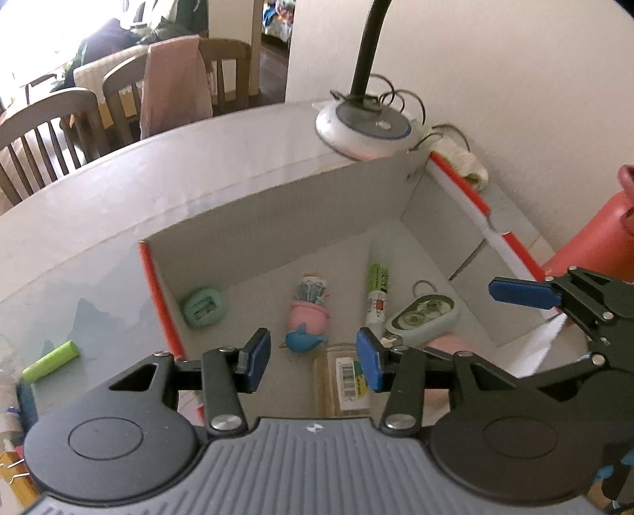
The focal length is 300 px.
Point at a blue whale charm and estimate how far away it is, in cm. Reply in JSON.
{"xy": [303, 342], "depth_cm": 22.0}
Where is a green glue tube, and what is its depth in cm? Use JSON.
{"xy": [377, 291], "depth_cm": 25.9}
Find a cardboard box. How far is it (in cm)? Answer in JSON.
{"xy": [277, 222], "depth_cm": 23.1}
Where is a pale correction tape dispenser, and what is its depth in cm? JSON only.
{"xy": [422, 315], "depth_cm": 23.6}
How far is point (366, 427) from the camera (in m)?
0.062
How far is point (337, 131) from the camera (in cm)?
39.5
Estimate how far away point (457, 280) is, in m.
0.287
